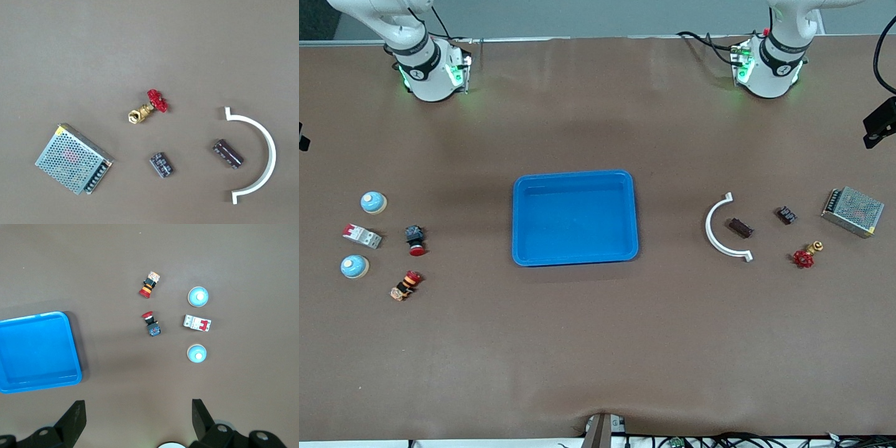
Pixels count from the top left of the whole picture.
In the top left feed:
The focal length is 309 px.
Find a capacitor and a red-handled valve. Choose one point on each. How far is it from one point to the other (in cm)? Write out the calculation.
Capacitor: pixel (226, 153), depth ≈ 61.1 cm
Red-handled valve: pixel (148, 108), depth ≈ 60.4 cm
Offset across the image ≈ 17.9 cm
Depth offset = 61.1 − 60.4 = 0.7 cm
Total distance = √(offset across the image² + depth offset²) = √(17.9² + 0.7²) = 17.9 cm
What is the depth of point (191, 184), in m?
0.652
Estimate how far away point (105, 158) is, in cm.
62.0
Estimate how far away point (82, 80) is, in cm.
62.9
